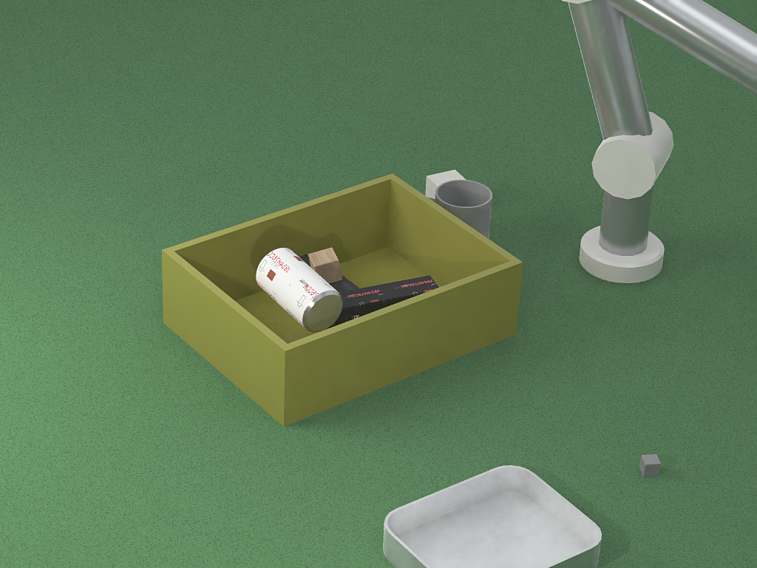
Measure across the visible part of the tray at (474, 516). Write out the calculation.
Real size ≈ 24.5 cm
Edge pixels: (386, 516), (586, 516)
Apparent size = 586 - 386 = 200 px
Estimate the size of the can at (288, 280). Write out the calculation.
Real size ≈ 13.3 cm
Edge pixels: (263, 258), (334, 321)
Apparent size = √((334 - 263)² + (321 - 258)²) = 95 px
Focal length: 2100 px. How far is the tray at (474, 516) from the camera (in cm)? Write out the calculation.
Distance = focal length × real size / apparent size = 2100 × 24.5 / 200 = 257.2 cm
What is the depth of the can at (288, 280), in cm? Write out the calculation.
Distance = focal length × real size / apparent size = 2100 × 13.3 / 95 = 294.0 cm
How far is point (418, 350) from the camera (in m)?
2.864
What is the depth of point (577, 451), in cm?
274.7
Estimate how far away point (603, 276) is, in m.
3.102
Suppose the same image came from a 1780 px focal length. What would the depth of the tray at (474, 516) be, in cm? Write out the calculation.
Distance = focal length × real size / apparent size = 1780 × 24.5 / 200 = 218.1 cm
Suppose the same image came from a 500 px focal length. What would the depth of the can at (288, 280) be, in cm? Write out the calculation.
Distance = focal length × real size / apparent size = 500 × 13.3 / 95 = 70.0 cm
